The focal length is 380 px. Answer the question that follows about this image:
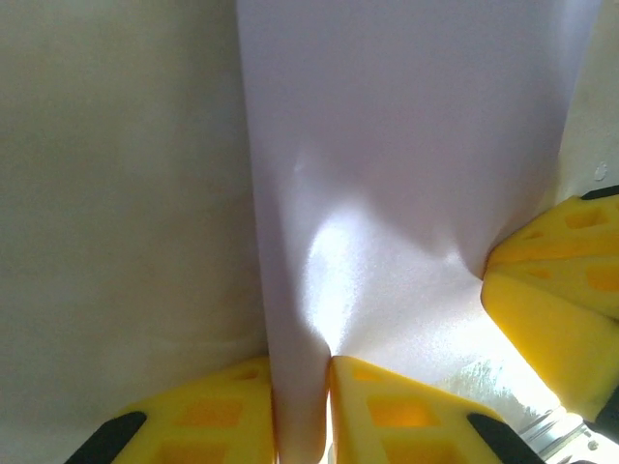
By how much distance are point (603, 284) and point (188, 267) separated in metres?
0.097

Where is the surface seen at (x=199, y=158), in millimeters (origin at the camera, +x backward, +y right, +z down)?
(-64, -18, -13)

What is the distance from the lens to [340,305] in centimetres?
9.2

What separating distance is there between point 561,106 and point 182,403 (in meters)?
0.118

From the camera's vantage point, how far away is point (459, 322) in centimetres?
12.2

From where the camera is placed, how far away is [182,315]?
0.075 metres

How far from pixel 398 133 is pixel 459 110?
1.7 centimetres

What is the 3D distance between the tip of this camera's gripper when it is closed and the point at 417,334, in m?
0.039

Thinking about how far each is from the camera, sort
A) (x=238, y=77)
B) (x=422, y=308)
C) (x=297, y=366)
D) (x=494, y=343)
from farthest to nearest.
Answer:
(x=494, y=343)
(x=422, y=308)
(x=297, y=366)
(x=238, y=77)

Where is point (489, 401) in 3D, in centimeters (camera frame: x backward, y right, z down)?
(-16.2, 8.0, 7.2)

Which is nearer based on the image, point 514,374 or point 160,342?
point 160,342

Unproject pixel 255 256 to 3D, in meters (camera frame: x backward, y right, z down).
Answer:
(-0.077, -0.010, 0.004)

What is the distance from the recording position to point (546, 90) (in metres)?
0.097

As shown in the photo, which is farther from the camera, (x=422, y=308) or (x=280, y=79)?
(x=422, y=308)

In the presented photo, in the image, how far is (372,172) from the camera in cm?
8.1

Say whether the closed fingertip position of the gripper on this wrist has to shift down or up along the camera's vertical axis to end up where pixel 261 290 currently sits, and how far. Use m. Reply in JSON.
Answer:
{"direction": "up", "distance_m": 0.022}

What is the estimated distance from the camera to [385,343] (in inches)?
4.23

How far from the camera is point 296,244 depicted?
7.9 cm

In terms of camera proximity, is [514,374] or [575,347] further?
[514,374]

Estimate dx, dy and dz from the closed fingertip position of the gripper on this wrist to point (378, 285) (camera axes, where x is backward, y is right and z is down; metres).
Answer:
(-0.002, 0.018, -0.022)

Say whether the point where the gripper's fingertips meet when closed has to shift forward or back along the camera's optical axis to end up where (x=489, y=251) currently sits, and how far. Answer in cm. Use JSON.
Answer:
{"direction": "forward", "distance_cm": 2.0}

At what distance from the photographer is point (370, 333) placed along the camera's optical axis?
102mm

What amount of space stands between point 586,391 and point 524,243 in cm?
4.1

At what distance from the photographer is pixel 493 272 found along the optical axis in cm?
10.7

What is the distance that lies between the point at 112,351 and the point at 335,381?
0.147 feet

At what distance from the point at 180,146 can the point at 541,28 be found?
0.086m

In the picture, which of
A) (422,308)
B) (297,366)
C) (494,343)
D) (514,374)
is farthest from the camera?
(514,374)
